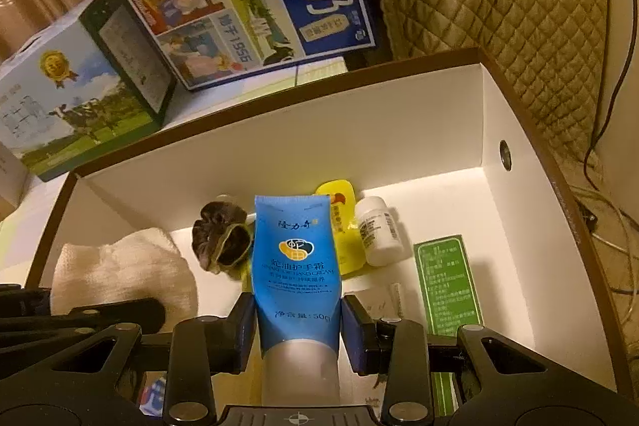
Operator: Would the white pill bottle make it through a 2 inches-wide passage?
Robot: yes
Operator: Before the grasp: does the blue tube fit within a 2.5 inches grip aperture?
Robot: yes
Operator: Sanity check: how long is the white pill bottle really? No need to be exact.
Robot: 2 inches
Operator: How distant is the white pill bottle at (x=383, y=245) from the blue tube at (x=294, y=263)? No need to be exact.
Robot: 5 inches
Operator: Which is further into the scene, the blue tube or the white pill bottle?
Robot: the white pill bottle
